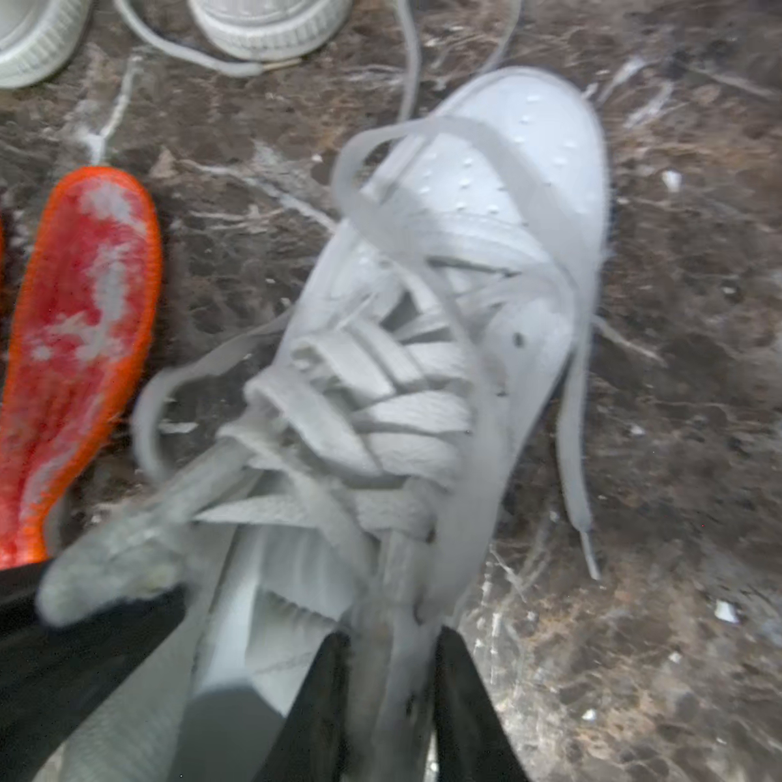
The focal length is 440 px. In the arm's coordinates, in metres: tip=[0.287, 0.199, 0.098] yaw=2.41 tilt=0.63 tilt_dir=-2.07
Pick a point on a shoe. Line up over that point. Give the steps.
Shoe: pixel (325, 525)
Where the gripper would land: (388, 652)
Error right in the picture ~ -0.011 m
Error up in the picture ~ 0.027 m
Picture right, in the arm's axes = (cos(yaw), sin(yaw)) = (cos(2.41), sin(2.41)) = (-0.744, 0.668)
Picture up, in the arm's axes = (-sin(yaw), cos(yaw)) = (-0.668, -0.744)
Move = error right * picture right + error up * picture up = -0.011 * (-0.744, 0.668) + 0.027 * (-0.668, -0.744) = (-0.010, -0.027) m
Goal = tip + move = (0.287, 0.199) + (-0.010, -0.027) = (0.277, 0.172) m
Length of the move = sqrt((-0.010)**2 + (-0.027)**2) = 0.029 m
Lined up already (within 0.02 m)? 0.029 >= 0.02, so no
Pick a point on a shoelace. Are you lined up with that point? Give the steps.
Shoelace: pixel (234, 69)
Where the gripper would land: (388, 652)
Error right in the picture ~ -0.088 m
Error up in the picture ~ 0.212 m
Picture right, in the arm's axes = (cos(yaw), sin(yaw)) = (cos(2.41), sin(2.41)) = (-0.744, 0.668)
Picture up, in the arm's axes = (-sin(yaw), cos(yaw)) = (-0.668, -0.744)
Move = error right * picture right + error up * picture up = -0.088 * (-0.744, 0.668) + 0.212 * (-0.668, -0.744) = (-0.076, -0.217) m
Goal = tip + move = (0.287, 0.199) + (-0.076, -0.217) = (0.211, -0.018) m
Length of the move = sqrt((-0.076)**2 + (-0.217)**2) = 0.230 m
Lined up (within 0.02 m)? 0.230 >= 0.02, so no
